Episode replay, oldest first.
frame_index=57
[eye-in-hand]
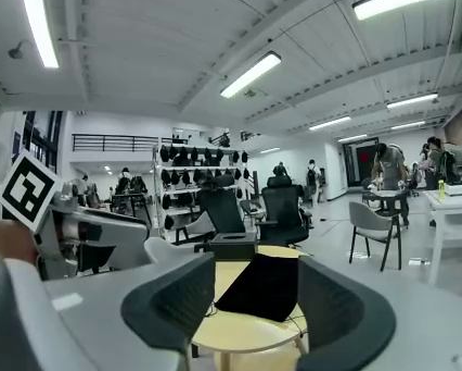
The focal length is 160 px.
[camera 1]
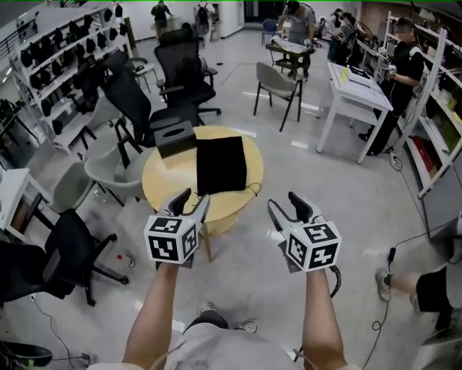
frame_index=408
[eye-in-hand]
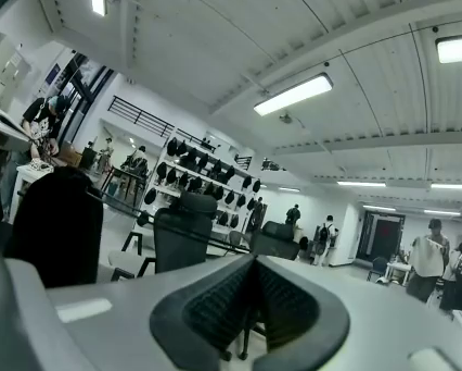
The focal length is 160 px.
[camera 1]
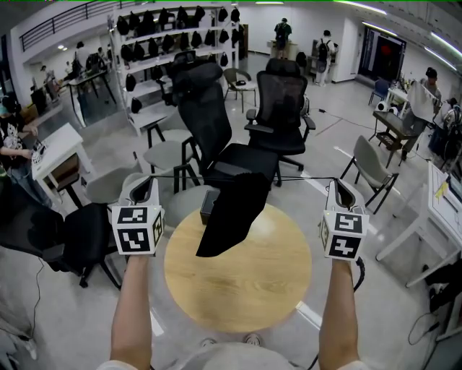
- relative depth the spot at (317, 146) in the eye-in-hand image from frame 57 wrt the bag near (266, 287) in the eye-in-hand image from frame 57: 3.68 m
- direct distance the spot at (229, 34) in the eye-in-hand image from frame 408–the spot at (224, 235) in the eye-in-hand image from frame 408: 3.29 m
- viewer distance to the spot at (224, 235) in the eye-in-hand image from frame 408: 3.30 m
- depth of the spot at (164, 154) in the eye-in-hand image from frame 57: 2.76 m
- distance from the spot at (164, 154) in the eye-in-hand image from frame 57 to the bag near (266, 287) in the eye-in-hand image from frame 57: 2.75 m
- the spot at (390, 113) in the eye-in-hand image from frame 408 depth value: 1.41 m
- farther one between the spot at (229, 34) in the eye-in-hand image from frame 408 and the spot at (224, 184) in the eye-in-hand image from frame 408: The spot at (224, 184) in the eye-in-hand image from frame 408
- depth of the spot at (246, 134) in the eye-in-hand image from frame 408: 3.69 m
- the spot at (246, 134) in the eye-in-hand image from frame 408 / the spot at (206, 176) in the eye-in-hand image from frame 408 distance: 1.50 m
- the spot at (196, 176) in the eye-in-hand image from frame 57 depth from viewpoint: 3.07 m
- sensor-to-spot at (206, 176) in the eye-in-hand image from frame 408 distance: 2.95 m
